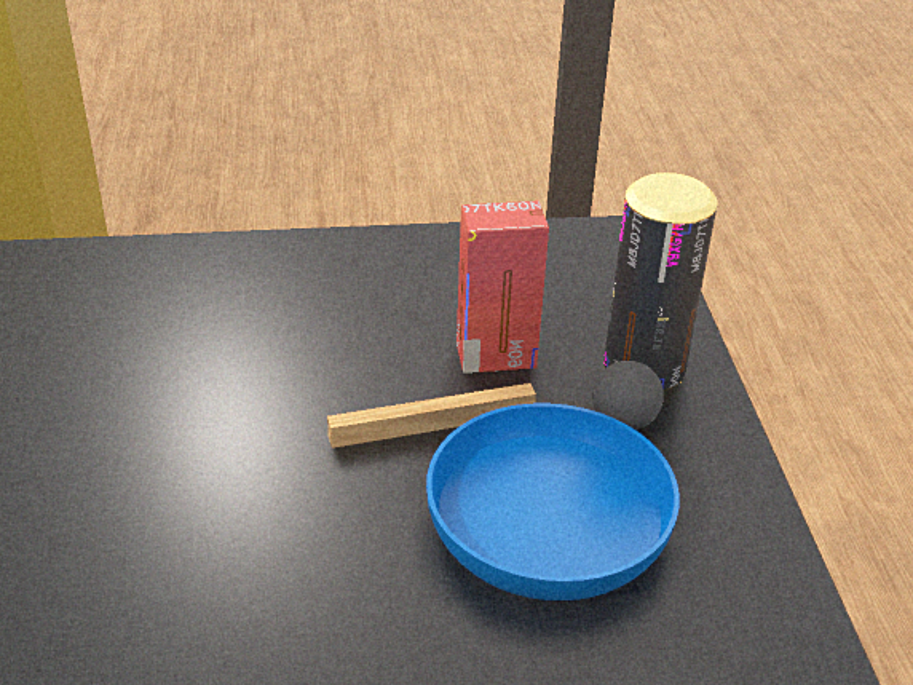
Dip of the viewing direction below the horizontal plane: 38°
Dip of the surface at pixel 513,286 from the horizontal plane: 90°
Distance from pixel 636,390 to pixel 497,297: 104 millimeters
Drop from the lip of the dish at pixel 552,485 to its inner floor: 20 millimeters
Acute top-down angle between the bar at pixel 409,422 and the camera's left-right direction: 16°
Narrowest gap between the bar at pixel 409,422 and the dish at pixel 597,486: 16 millimeters
